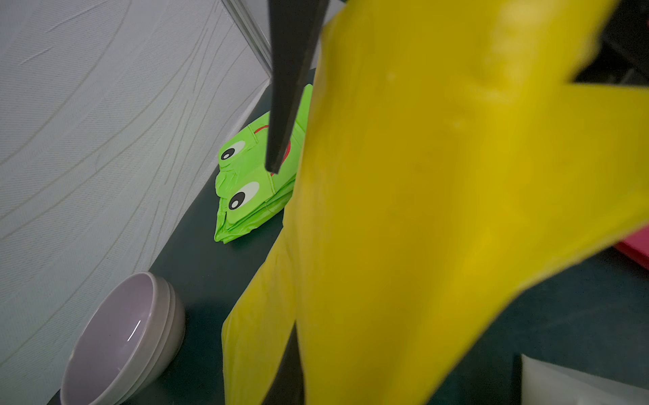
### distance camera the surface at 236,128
54.1 centimeters.

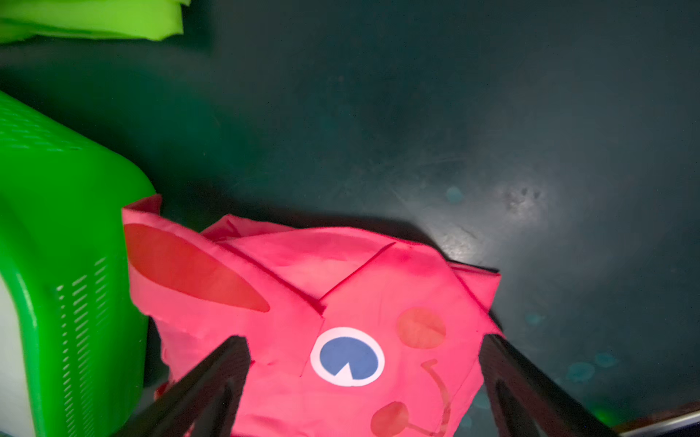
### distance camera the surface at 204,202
19.2 centimeters.

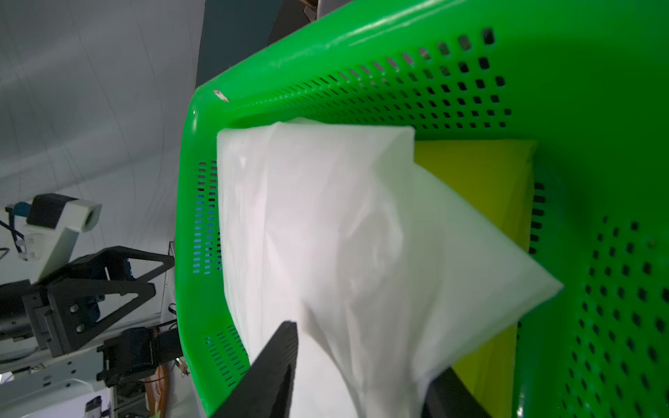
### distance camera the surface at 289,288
10.5 centimeters.

